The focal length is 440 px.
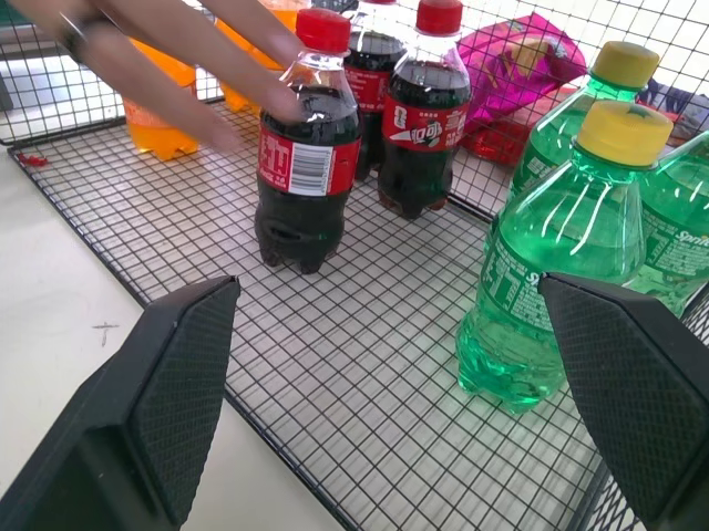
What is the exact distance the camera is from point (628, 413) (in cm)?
7.1

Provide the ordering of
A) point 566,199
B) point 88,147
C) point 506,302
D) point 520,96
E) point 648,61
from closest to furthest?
point 566,199, point 506,302, point 648,61, point 88,147, point 520,96

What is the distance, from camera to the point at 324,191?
26.5cm

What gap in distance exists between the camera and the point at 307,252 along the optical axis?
0.294 meters

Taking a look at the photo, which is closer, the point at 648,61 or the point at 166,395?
the point at 166,395

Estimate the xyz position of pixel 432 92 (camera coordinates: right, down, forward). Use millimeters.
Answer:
(55, -117, 298)

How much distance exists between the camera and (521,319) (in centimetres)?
20.0

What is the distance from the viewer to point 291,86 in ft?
0.794

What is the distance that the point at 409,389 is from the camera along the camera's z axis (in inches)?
9.91

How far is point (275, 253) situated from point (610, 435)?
24.3 centimetres

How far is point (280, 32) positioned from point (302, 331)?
0.553ft

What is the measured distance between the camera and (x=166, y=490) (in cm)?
6.4

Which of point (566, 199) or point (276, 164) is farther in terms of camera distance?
point (276, 164)

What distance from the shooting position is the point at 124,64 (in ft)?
0.567

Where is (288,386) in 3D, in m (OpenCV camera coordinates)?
(-0.035, 0.068, 0.243)

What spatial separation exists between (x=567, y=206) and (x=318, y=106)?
0.139m

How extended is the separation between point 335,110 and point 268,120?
3.7 centimetres

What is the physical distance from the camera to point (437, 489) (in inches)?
8.34

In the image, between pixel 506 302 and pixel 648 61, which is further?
pixel 648 61

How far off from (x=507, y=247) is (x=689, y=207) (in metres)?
0.116

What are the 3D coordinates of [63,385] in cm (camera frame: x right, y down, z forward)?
(-14.9, 6.3, 22.5)

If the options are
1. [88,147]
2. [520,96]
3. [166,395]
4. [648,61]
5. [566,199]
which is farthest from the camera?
[520,96]

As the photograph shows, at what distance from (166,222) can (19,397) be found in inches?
6.07
